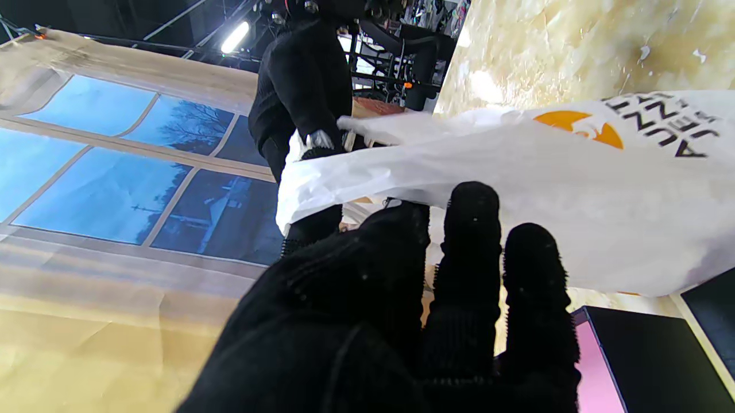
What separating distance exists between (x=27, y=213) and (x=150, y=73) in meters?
0.66

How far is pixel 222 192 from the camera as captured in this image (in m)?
0.70

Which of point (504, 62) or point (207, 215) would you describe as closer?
point (504, 62)

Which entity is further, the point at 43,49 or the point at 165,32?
the point at 165,32

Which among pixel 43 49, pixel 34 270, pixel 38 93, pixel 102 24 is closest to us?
pixel 34 270

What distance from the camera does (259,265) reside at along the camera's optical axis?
58.1 cm

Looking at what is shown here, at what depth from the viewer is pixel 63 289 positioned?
0.46 metres

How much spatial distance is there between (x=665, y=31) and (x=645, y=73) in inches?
1.27

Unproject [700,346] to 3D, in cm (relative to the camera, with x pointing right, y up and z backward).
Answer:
(20.7, -8.3, -18.9)

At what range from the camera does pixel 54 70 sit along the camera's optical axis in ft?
2.92

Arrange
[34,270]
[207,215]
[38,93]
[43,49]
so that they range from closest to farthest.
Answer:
[34,270] → [207,215] → [38,93] → [43,49]

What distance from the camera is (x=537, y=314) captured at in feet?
0.34

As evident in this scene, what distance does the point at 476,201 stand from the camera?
11.0 cm

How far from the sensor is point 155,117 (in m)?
0.84

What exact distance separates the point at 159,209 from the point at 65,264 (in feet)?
0.56

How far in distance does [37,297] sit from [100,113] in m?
0.56

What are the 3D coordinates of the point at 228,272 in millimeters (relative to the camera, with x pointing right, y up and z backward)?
(-241, -107, -555)

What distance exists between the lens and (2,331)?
0.41 m

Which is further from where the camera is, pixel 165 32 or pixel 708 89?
pixel 165 32

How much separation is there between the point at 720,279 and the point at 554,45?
0.33 metres

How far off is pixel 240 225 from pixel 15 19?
4.09 m

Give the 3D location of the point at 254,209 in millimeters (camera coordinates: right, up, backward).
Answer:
(-239, 6, -684)

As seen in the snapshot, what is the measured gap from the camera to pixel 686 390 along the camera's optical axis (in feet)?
0.55
